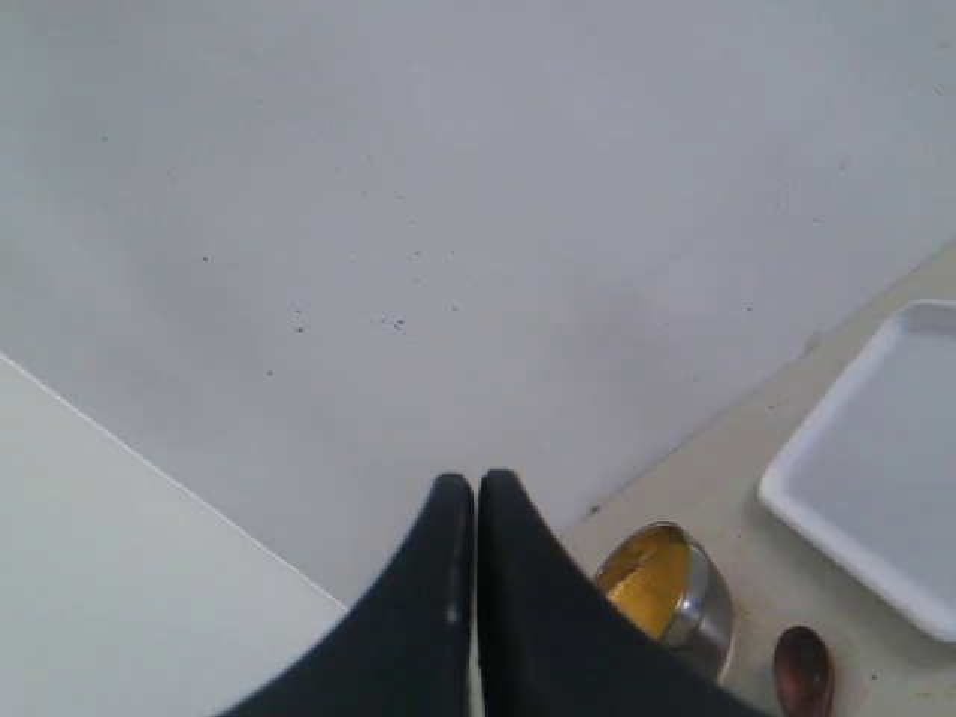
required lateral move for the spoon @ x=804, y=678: right
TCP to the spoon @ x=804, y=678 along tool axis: 22 centimetres
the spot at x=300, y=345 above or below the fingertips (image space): above
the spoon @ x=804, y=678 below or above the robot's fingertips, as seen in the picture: below
